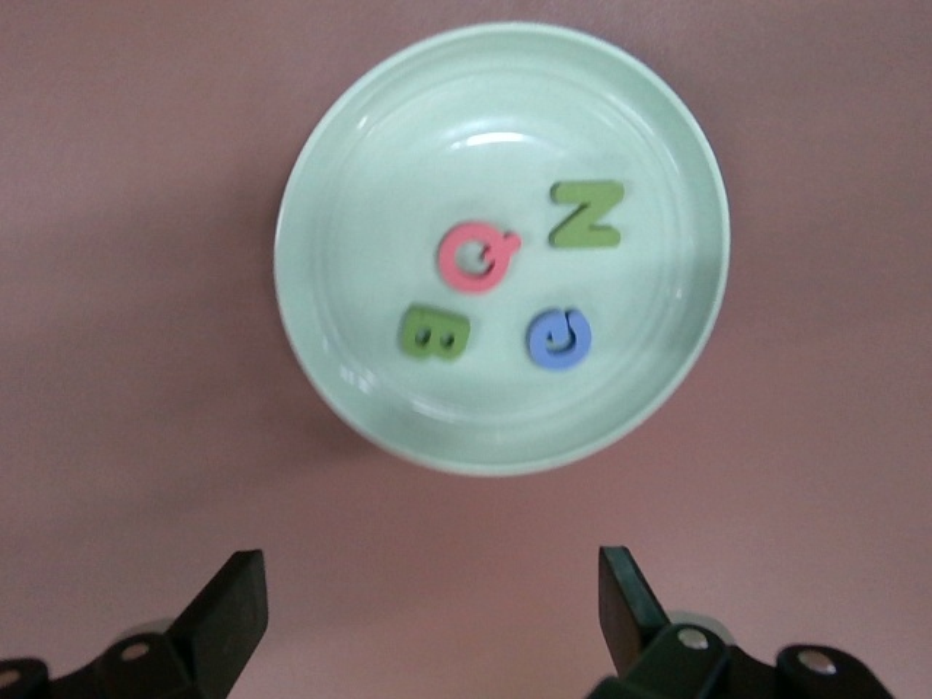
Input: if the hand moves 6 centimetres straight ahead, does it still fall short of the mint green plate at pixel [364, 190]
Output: yes
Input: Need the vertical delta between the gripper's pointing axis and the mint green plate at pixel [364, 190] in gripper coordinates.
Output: up by 12.0 centimetres
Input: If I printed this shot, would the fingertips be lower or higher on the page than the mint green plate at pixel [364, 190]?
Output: lower
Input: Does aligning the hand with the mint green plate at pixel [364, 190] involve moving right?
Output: no
